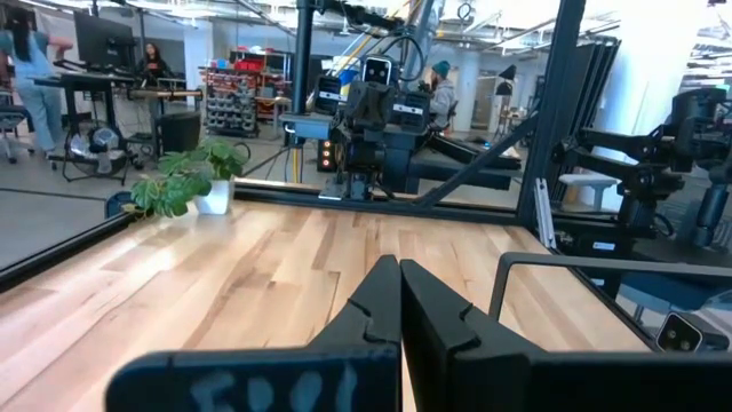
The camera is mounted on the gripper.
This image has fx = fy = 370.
From where this photo was taken, how far away is the point at (491, 337)?
A. 0.06 m
B. 0.04 m
Answer:
A.
Measure the point at (45, 167) to the point at (23, 301), straight line.
A. 4.54 m
B. 7.94 m
C. 13.89 m
Answer:
A.
So which is further, the point at (50, 107) or the point at (394, 244)?
A. the point at (50, 107)
B. the point at (394, 244)
Answer:
A.
What's the depth of the point at (23, 301) in this frame?
A. 0.63 m
B. 0.40 m
Answer:
B.
Has the point at (45, 167) got more than 2 m of space between it and the camera?
A. Yes
B. No
Answer:
A.
Need depth of the point at (127, 74) from the camera.
A. 2.18 m
B. 3.93 m
Answer:
B.
Measure the point at (127, 74) to the point at (50, 107), straight line.
A. 1.69 m
B. 0.80 m
Answer:
B.
Can you tell how far the point at (487, 49) is from the camera?
A. 3.94 m
B. 0.67 m
C. 1.20 m
D. 2.18 m
Answer:
A.
